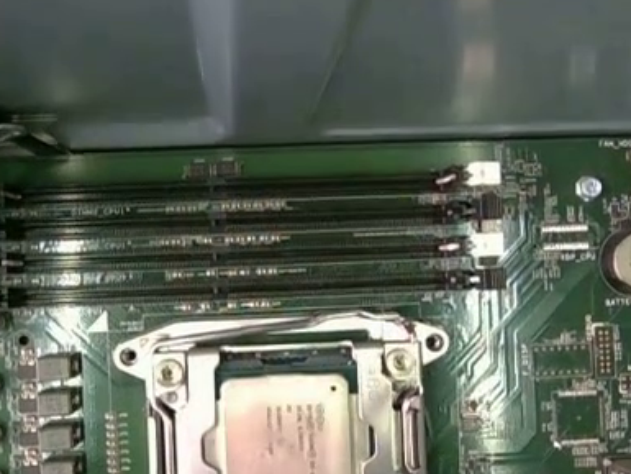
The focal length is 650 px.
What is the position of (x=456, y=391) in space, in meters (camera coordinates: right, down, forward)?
(0.044, 0.048, 0.204)

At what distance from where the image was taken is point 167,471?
0.19 meters

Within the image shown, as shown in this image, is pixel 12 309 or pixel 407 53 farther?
pixel 12 309

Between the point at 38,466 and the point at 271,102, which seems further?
the point at 38,466

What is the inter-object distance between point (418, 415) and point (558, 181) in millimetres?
87

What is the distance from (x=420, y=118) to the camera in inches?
7.48

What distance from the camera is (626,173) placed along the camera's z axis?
0.706 ft

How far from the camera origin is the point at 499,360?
0.21m

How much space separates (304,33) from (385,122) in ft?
0.24

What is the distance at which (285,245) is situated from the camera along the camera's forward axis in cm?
19.9

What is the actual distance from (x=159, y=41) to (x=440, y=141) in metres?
0.11

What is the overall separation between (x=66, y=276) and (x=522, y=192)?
0.14 m

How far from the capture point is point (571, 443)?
207 millimetres

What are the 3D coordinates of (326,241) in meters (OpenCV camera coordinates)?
(0.003, 0.002, 0.201)

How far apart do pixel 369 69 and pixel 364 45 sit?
1.5 cm

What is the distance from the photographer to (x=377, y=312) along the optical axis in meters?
0.20

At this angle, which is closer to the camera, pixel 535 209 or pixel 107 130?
pixel 107 130

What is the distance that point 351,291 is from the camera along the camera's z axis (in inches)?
7.90

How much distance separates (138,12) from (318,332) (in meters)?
0.11

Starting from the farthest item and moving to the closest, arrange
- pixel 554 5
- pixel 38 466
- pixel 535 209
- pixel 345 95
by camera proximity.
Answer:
pixel 535 209
pixel 38 466
pixel 345 95
pixel 554 5

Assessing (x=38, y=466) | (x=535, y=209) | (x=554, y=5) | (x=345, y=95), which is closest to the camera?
(x=554, y=5)

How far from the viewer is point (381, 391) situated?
19.4 cm

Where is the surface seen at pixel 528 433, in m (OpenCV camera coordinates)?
(0.067, 0.062, 0.205)
